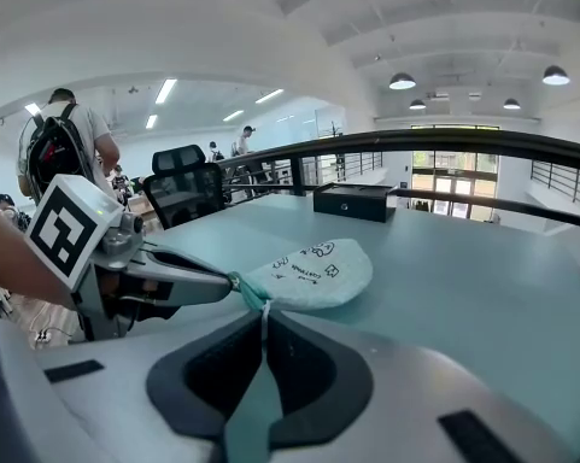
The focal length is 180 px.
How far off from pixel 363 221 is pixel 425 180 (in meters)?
6.784

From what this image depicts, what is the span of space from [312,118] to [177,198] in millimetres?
4954

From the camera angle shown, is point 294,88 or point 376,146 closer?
point 376,146

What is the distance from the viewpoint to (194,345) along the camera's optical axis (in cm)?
6.2

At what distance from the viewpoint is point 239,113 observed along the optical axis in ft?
15.872

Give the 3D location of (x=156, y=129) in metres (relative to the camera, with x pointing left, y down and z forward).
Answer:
(3.606, -2.799, 3.746)

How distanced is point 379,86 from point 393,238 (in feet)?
21.969

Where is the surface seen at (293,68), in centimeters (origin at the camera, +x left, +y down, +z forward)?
(-16.4, -305.5, 271.3)

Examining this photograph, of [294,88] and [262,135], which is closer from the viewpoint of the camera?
[294,88]

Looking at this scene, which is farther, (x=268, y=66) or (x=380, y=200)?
(x=268, y=66)

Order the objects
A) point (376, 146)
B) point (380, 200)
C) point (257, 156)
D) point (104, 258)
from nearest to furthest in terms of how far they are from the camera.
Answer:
point (104, 258) < point (380, 200) < point (376, 146) < point (257, 156)

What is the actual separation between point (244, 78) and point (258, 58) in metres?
0.525

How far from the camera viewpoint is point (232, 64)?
6.302 feet

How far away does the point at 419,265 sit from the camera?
323 millimetres

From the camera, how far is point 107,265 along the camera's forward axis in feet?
0.325

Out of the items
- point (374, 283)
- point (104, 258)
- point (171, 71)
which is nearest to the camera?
point (104, 258)

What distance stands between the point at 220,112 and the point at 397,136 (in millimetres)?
5526

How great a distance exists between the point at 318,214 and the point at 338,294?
46.4 centimetres

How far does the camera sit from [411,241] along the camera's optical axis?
402 millimetres

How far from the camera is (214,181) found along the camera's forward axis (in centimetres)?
117.9

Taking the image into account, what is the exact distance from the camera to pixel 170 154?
3.243 ft

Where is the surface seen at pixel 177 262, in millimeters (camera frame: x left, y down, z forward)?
(129, 38, 186)

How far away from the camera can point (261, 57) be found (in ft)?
7.217
